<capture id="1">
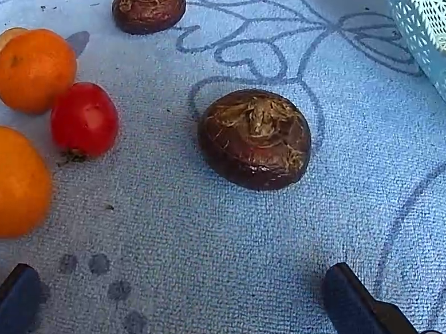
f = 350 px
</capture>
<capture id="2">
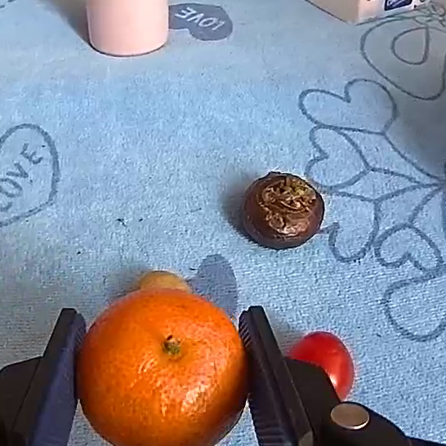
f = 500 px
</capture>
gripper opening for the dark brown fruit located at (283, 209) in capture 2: 4cm
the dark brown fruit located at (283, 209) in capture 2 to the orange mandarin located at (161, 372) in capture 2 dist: 15cm
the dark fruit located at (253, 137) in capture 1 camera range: 12cm
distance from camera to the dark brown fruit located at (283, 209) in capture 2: 23cm
